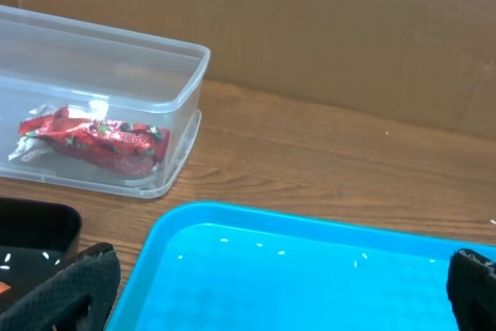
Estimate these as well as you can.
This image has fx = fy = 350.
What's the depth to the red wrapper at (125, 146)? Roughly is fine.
30cm

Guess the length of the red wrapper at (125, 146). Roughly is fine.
12cm

